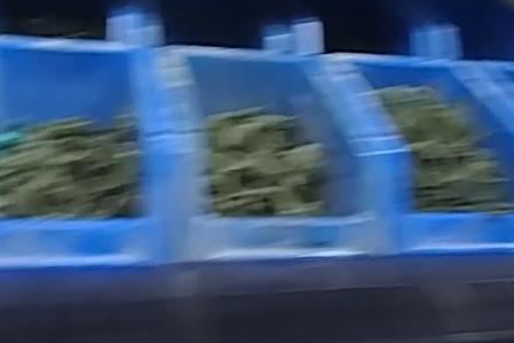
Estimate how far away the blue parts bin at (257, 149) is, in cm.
45.3
